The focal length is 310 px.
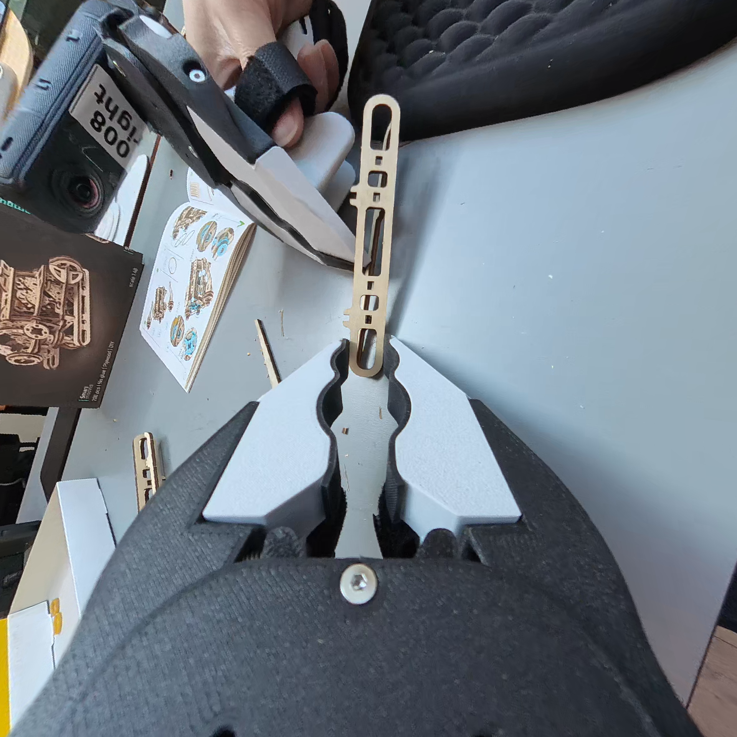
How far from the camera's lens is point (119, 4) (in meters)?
0.160

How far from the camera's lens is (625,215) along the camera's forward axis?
108 mm

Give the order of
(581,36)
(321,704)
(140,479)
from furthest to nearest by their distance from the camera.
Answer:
1. (140,479)
2. (581,36)
3. (321,704)

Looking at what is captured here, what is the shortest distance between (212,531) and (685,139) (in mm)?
178

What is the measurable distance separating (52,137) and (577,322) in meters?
0.245

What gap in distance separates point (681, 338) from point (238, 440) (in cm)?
13.4

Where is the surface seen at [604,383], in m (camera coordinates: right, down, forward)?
(0.079, 0.005, 0.104)

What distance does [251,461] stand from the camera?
0.248 feet

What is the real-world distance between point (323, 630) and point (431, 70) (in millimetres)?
206

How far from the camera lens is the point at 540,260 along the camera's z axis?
0.122 meters

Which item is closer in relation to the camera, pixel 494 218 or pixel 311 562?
pixel 311 562

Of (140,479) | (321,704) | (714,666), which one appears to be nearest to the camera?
(321,704)

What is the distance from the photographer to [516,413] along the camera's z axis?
0.387 feet

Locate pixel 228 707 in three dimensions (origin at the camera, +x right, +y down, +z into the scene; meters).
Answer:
(-0.018, 0.043, 0.039)

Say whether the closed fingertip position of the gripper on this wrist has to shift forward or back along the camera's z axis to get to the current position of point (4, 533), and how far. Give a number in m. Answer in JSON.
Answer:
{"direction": "forward", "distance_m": 0.252}

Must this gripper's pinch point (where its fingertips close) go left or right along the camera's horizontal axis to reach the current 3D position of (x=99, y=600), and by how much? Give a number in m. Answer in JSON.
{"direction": "left", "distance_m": 0.045}

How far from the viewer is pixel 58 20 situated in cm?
309.9

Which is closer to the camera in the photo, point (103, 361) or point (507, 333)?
point (507, 333)

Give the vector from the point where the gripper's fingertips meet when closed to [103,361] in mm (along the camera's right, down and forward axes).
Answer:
(-318, 6, 219)

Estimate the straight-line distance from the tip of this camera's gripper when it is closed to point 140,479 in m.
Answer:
0.231

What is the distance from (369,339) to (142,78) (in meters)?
0.154

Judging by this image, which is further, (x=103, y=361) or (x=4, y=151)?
(x=103, y=361)

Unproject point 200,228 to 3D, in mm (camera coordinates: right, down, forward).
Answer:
(-151, -126, 278)

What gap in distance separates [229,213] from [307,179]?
6.47 inches

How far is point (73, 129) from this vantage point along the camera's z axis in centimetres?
15.3

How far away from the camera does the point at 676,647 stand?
8.5cm

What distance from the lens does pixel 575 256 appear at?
11.5cm
